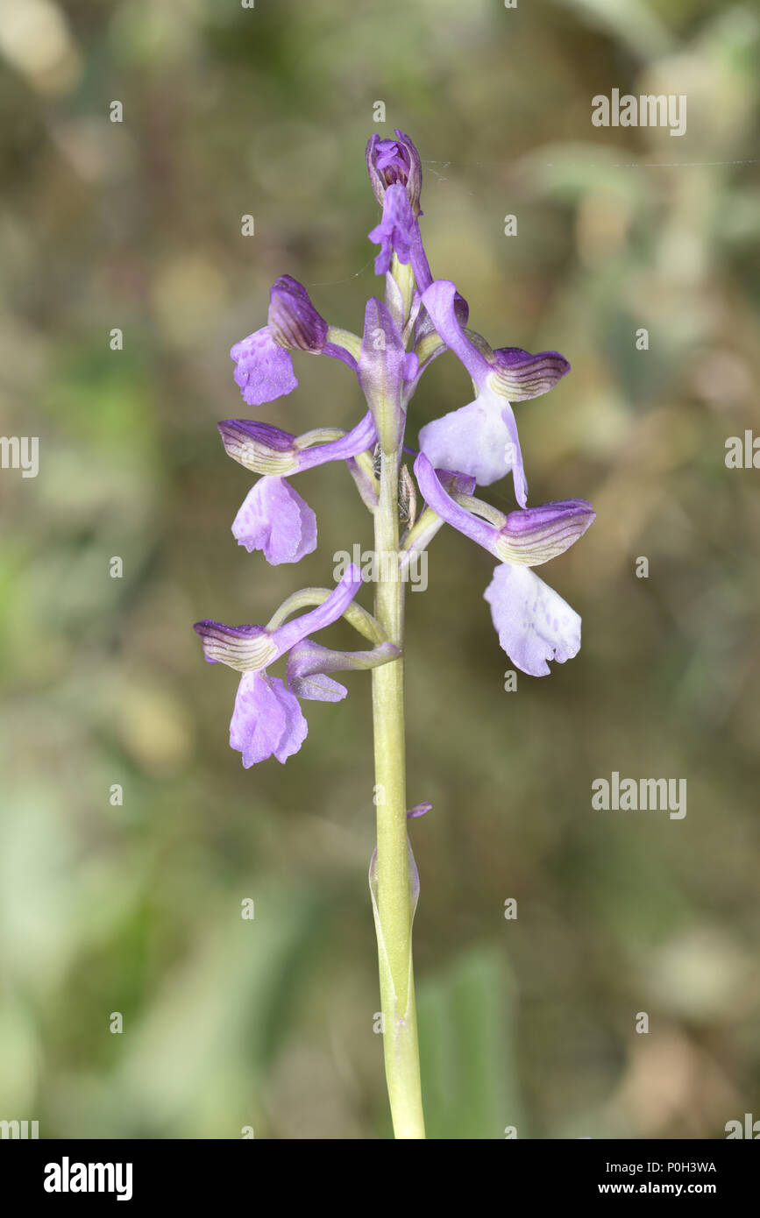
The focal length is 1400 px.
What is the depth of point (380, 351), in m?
0.148
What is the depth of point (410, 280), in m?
0.154
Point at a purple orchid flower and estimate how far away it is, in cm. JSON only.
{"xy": [514, 580], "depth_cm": 15.9}
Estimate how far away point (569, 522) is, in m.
0.157
